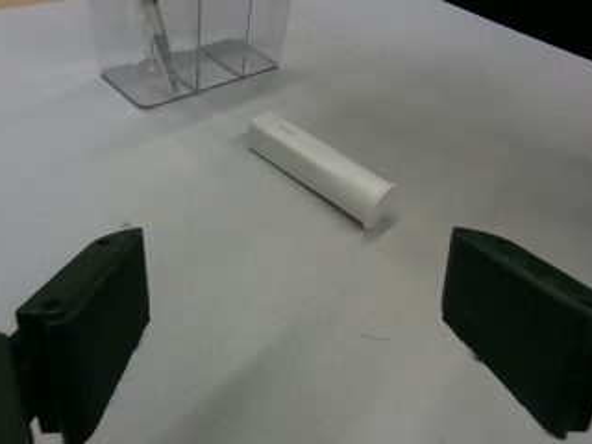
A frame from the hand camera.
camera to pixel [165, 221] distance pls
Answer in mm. 192
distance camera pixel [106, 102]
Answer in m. 0.250
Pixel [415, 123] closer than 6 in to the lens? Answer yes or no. No.
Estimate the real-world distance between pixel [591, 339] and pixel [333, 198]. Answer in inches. 6.0
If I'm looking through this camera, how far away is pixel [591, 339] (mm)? 66
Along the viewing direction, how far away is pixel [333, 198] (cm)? 21.3
